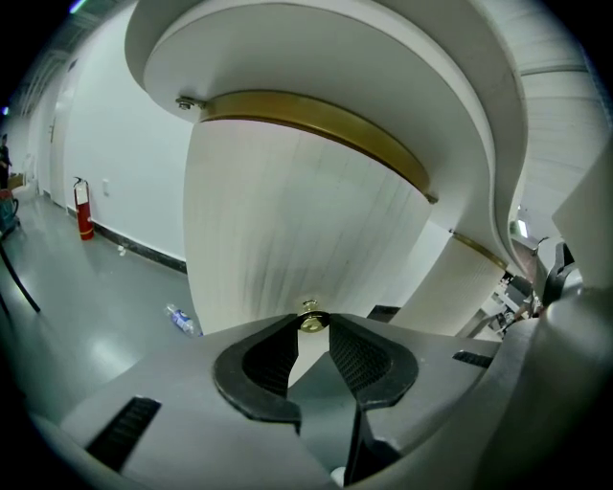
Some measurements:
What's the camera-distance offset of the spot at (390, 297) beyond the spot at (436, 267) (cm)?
Around 41.5 cm

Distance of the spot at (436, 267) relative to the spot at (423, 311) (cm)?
Around 19.1 cm

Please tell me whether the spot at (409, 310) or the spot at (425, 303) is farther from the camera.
The spot at (409, 310)

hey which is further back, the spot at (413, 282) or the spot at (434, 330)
The spot at (413, 282)

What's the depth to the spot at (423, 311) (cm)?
Around 47.9 cm

